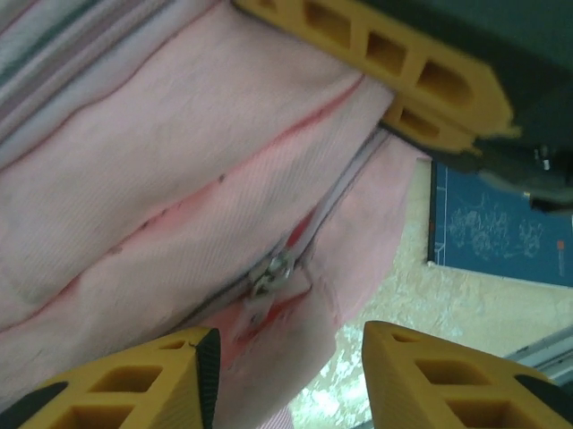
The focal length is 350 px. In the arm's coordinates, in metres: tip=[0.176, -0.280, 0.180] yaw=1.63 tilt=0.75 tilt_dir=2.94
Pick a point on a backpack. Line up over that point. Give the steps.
Backpack: pixel (161, 179)
Where the gripper would land: (278, 339)
Gap right in the image ≈ -0.034 m
Gap up in the image ≈ 0.037 m
Image right, in the arm's axes = (cos(yaw), sin(yaw)) = (cos(1.63), sin(1.63)) = (-0.059, 0.998)
Image up, in the arm's axes = (-sin(yaw), cos(yaw)) = (-0.998, -0.059)
Move = gap right × image right + gap up × image up = -0.034 × (-0.059, 0.998) + 0.037 × (-0.998, -0.059) = (-0.035, -0.036) m
Target = tip + move = (0.176, -0.280) + (-0.035, -0.036) = (0.141, -0.316) m
Distance to move = √((-0.035)² + (-0.036)²) = 0.050 m
Lined up already (within 0.02 m)? 0.050 ≥ 0.02, so no
